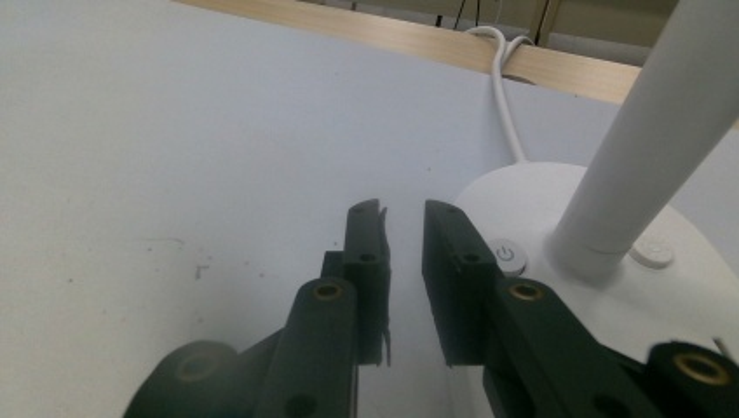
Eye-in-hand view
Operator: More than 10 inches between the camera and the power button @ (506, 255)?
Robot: No.
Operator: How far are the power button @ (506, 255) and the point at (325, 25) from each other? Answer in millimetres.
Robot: 323
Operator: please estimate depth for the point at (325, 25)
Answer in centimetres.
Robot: 37.2
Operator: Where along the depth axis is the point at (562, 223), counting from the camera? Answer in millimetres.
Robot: 128
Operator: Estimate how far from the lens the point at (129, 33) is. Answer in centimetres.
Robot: 34.7
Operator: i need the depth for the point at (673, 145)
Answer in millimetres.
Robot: 87
